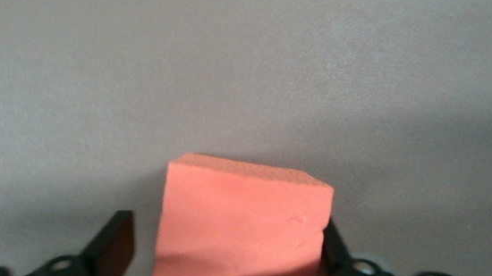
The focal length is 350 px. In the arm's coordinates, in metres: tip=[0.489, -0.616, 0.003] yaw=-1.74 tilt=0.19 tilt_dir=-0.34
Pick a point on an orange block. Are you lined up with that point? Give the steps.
Orange block: pixel (239, 239)
Going straight down, the gripper lands at: (223, 236)
Gap right in the picture: about 0.007 m
Gap up in the picture: about 0.012 m
Picture right, in the arm's axes = (cos(yaw), sin(yaw)) = (cos(-1.74), sin(-1.74)) = (-0.168, -0.986)
Picture up, in the arm's axes = (-sin(yaw), cos(yaw)) = (0.986, -0.168)
Move = gap right * picture right + gap up * picture up = 0.007 * (-0.168, -0.986) + 0.012 * (0.986, -0.168) = (0.011, -0.009) m
Goal = tip + move = (0.489, -0.616) + (0.011, -0.009) = (0.500, -0.625) m
Distance to move = sqrt(0.011^2 + (-0.009)^2) = 0.014 m
Lined up (within 0.02 m)? 0.014 < 0.02, so yes
